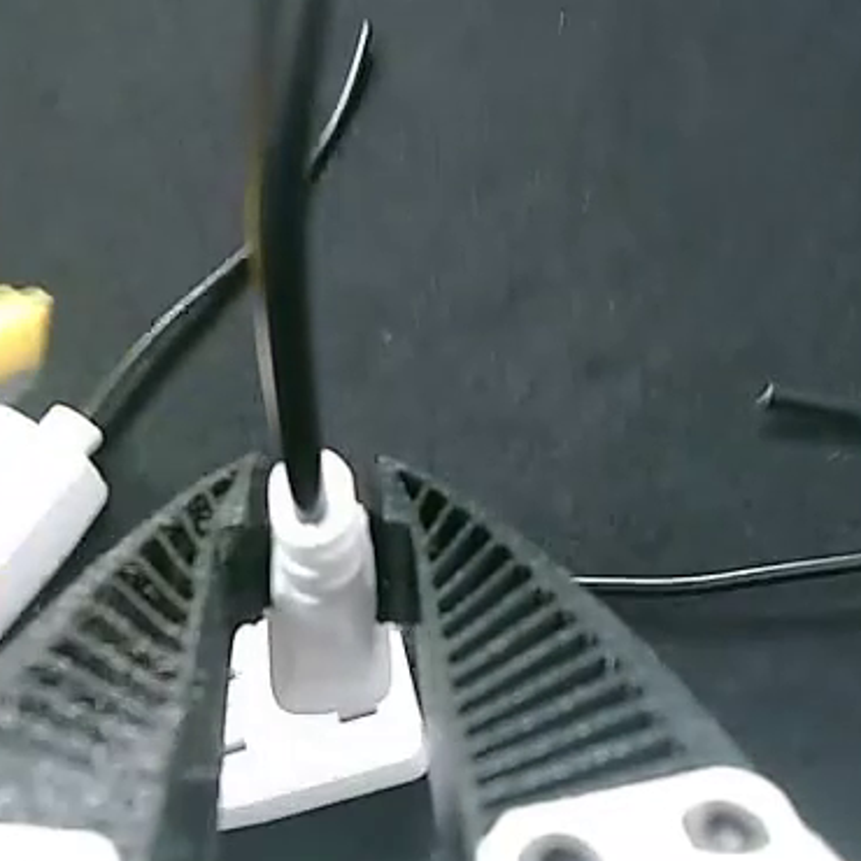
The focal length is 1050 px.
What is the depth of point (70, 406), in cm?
23.1
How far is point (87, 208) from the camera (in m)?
0.26
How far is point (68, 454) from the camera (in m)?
0.21
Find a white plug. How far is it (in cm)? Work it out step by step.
Pixel: (319, 627)
Opposite edges: (271, 584), (375, 584)
Size in the image = 375 - 271 = 104 px
Real size ~ 1.2 cm
Distance = focal length * real size / size in the image = 1050 * 1.2 / 104 = 12.1 cm
